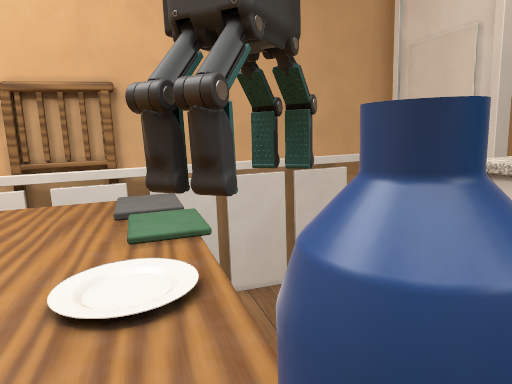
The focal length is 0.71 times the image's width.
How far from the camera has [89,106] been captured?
2.013m

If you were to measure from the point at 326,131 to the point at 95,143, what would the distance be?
145.6 centimetres

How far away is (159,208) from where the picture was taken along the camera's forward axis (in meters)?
1.183

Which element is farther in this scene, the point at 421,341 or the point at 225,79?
the point at 225,79

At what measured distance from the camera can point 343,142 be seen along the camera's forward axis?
2542 mm

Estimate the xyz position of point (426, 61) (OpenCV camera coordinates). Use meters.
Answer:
(0.996, -0.763, 2.134)

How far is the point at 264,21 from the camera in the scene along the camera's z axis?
0.661ft

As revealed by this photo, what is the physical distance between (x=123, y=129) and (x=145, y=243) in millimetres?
1367

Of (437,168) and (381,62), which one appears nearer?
(437,168)

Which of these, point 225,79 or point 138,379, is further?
point 138,379

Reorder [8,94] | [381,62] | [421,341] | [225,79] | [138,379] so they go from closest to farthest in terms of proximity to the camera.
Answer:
[421,341]
[225,79]
[138,379]
[8,94]
[381,62]

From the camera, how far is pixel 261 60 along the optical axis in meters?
2.275

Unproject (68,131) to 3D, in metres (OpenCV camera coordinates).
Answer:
(-1.026, -0.331, 1.999)

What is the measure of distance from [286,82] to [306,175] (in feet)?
6.948

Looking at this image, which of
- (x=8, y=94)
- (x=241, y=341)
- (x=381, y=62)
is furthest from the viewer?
(x=381, y=62)

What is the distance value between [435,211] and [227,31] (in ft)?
0.497

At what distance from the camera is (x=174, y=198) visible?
1.346 m

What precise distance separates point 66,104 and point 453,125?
7.312ft

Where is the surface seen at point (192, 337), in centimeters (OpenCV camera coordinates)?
(-8.4, 19.2, 48.2)

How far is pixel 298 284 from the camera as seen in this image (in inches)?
3.34

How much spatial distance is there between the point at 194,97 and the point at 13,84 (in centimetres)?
212.4

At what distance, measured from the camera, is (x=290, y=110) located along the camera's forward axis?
28.5 centimetres

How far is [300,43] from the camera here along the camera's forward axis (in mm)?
2338
